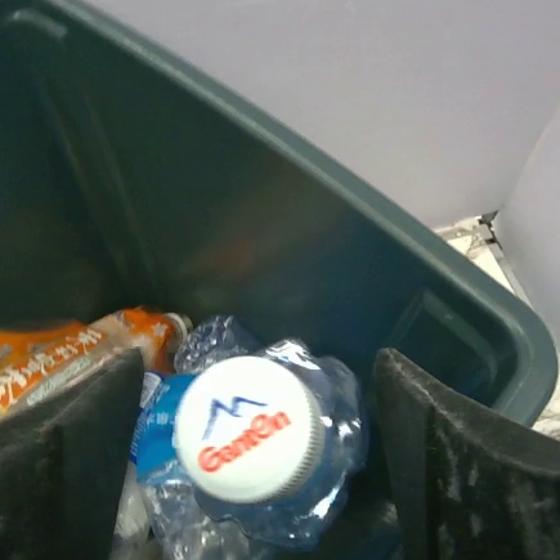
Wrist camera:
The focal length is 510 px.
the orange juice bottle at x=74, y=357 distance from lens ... 35 cm
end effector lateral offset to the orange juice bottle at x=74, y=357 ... Left by 14 cm
